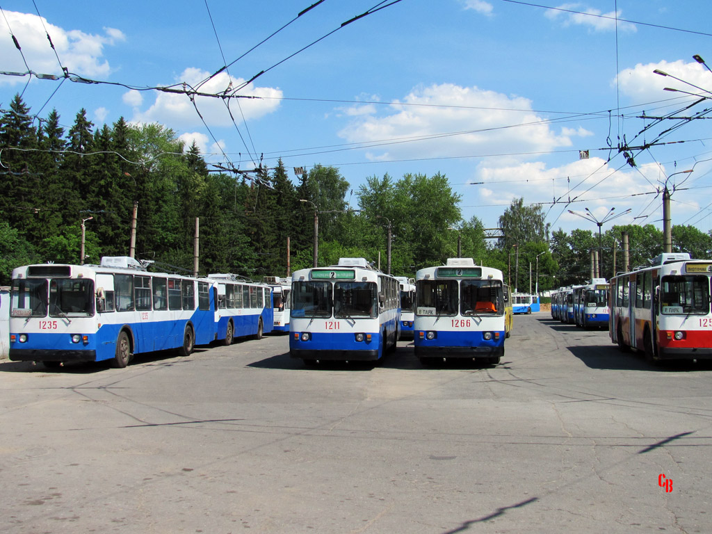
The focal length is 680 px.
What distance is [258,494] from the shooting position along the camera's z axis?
5969 mm

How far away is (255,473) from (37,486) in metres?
1.99

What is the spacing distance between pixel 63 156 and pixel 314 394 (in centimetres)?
5612

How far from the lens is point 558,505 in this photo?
18.6 feet

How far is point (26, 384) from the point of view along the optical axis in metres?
14.3

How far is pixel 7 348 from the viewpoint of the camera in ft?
66.7

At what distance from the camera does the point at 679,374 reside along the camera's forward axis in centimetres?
1589

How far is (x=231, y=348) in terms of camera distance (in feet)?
84.4

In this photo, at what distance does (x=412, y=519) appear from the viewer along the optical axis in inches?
209

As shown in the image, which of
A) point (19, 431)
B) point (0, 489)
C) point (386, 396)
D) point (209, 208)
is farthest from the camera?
point (209, 208)

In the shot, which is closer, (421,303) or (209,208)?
(421,303)

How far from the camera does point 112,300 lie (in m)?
17.3

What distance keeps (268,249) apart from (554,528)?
70665mm

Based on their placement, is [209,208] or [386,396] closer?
[386,396]

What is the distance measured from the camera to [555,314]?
204 ft

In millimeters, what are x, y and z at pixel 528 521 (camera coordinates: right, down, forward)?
(1332, 1967, 5258)

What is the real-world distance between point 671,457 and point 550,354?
14865 mm

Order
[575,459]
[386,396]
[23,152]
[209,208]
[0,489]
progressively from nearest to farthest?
[0,489], [575,459], [386,396], [23,152], [209,208]

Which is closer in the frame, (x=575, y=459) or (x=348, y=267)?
(x=575, y=459)

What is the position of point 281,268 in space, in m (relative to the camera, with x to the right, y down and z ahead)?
(-8.48, 0.12, 77.06)

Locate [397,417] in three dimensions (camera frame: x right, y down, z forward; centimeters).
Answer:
(62, 226, 1020)

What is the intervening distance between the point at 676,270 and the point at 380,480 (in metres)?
12.9

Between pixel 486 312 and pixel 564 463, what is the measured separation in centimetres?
1040
